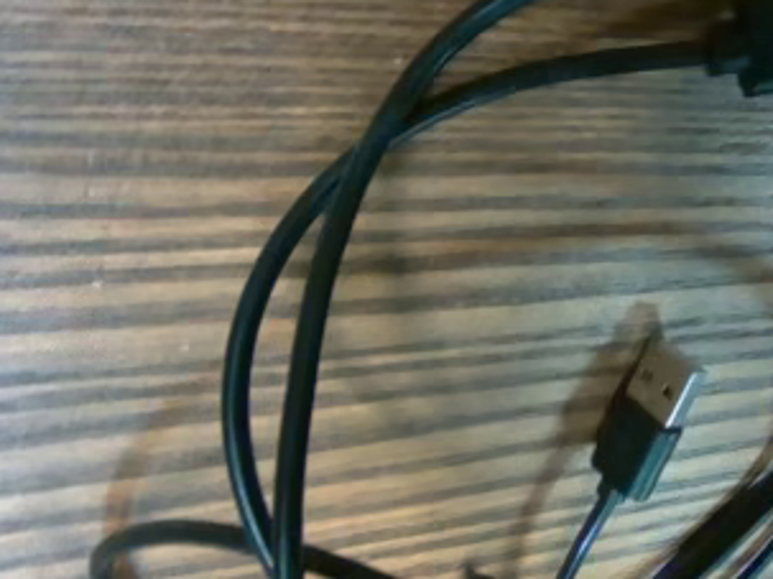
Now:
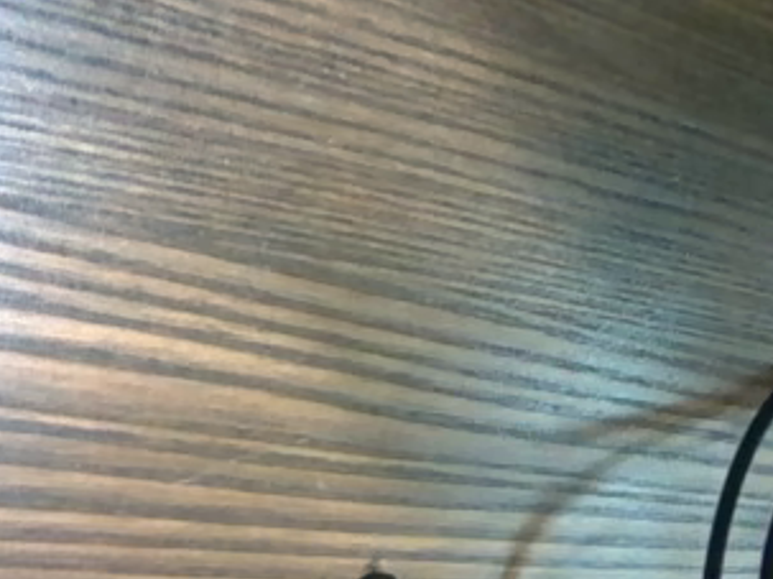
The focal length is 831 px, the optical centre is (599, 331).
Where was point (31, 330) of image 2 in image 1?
out of view
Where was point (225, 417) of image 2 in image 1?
out of view
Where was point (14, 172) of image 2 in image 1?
out of view
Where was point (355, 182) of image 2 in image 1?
out of view
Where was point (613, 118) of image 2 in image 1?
out of view
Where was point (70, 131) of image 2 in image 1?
out of view
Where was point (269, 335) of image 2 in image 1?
out of view
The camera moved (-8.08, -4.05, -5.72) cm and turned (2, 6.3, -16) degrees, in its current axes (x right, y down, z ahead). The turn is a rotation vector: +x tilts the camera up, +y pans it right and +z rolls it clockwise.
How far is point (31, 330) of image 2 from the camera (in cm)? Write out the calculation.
Same point in image 1: out of view, so can't triangulate
Estimated depth ≈ 11.2 cm
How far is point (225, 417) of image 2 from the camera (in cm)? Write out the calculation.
Same point in image 1: out of view, so can't triangulate
Estimated depth ≈ 13.0 cm
